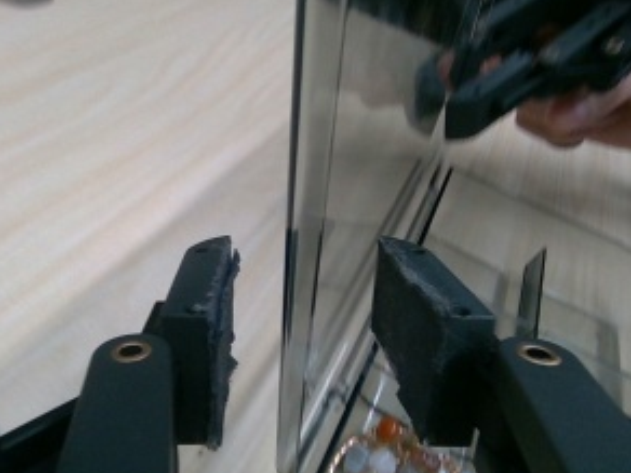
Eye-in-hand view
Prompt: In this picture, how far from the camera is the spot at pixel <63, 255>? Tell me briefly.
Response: Looking through the camera, the spot at pixel <63, 255> is about 198 millimeters away.

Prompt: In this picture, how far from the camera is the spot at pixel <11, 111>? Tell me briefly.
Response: Looking through the camera, the spot at pixel <11, 111> is about 255 millimeters away.

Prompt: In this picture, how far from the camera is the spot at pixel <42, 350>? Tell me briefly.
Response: Looking through the camera, the spot at pixel <42, 350> is about 166 millimeters away.

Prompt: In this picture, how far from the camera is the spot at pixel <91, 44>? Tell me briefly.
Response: Looking through the camera, the spot at pixel <91, 44> is about 329 millimeters away.

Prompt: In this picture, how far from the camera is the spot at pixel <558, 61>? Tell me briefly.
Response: Looking through the camera, the spot at pixel <558, 61> is about 201 millimeters away.

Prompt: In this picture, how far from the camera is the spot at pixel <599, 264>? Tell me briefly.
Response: Looking through the camera, the spot at pixel <599, 264> is about 260 millimeters away.

